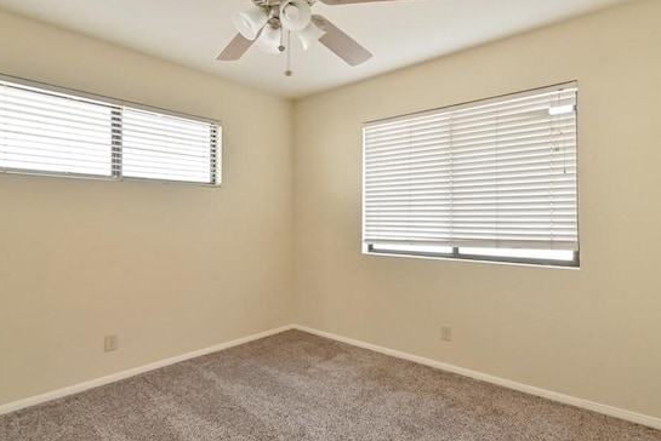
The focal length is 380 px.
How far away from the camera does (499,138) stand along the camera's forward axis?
2.81 m

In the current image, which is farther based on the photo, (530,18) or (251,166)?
(251,166)

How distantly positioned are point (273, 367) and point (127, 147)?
210 centimetres

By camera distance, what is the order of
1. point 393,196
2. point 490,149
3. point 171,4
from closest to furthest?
point 171,4
point 490,149
point 393,196

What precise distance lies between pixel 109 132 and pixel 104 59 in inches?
21.0

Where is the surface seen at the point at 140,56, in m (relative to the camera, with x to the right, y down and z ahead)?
(-1.51, -1.30, 2.92)

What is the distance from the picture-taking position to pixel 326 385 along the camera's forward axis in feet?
9.00

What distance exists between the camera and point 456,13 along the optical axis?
2.39m

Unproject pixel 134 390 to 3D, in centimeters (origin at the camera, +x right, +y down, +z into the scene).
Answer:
(-138, 120, 260)

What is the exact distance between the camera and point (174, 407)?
2.38m

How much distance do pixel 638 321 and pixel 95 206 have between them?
143 inches

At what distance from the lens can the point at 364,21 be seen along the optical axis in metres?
2.47

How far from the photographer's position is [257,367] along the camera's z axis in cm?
305

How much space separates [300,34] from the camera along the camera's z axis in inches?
67.9

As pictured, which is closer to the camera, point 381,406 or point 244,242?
point 381,406

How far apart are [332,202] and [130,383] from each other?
2.31 meters

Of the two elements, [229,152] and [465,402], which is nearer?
[465,402]

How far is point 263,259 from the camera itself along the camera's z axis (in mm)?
3898

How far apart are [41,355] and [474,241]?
314 centimetres

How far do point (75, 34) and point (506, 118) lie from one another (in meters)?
3.13

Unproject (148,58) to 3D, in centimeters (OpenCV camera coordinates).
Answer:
(-147, -130, 297)

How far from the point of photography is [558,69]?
256 cm

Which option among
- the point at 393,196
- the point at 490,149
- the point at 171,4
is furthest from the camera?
the point at 393,196
